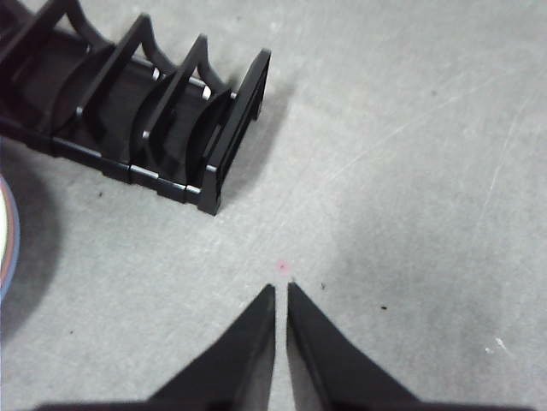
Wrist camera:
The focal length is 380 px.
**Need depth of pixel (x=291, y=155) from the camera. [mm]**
~361 millimeters

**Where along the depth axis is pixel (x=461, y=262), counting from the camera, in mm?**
~345 millimeters

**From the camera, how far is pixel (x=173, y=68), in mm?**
~338 millimeters

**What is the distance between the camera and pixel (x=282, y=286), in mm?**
~310 millimeters

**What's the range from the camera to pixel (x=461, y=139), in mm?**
~401 millimeters

